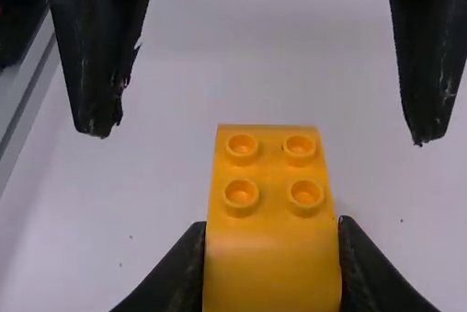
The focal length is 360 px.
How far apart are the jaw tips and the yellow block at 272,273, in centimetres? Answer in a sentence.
Distance from the claw tips to the yellow block at 272,273 is estimated at 1.4 cm.

